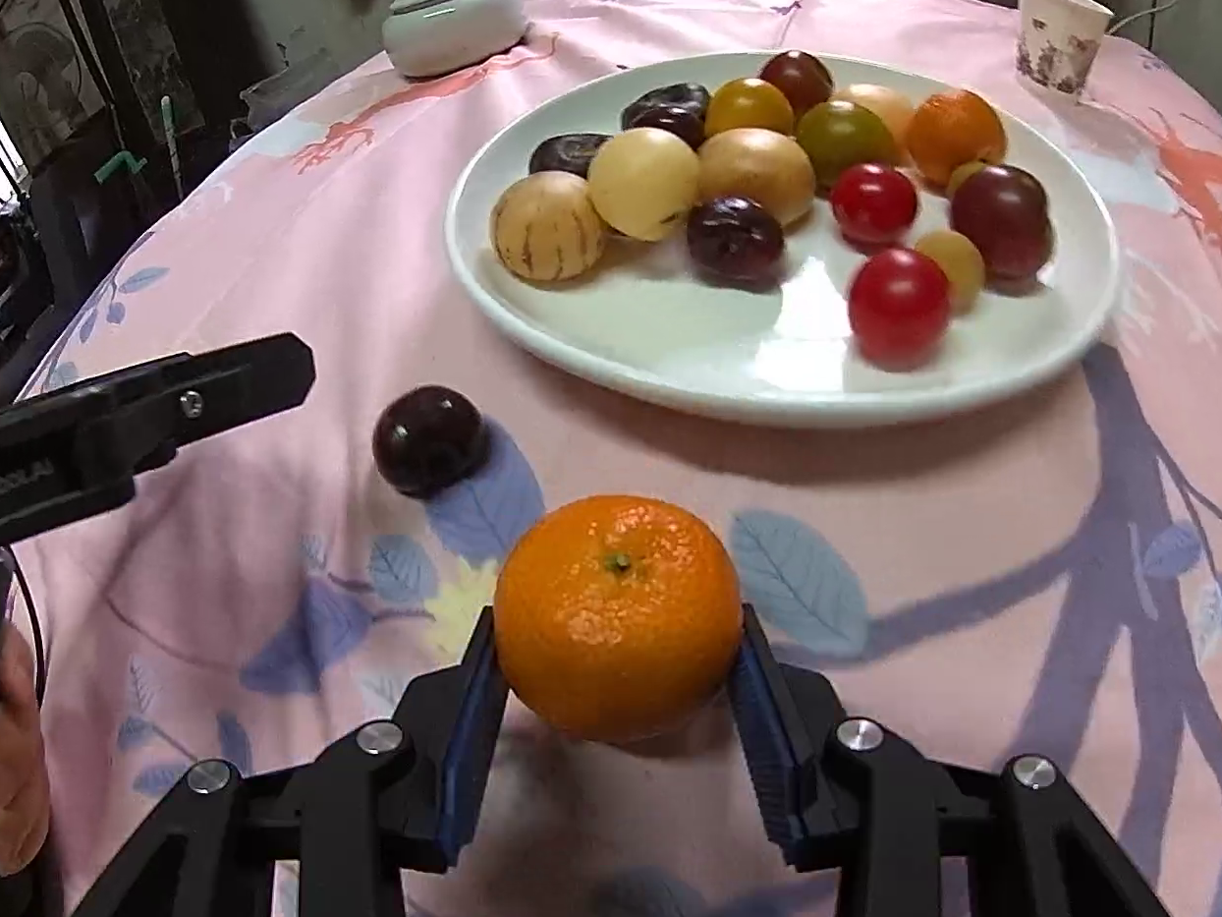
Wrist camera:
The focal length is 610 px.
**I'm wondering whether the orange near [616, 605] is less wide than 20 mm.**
No

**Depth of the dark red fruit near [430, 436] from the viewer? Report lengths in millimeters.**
160

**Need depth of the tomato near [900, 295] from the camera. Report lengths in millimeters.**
148

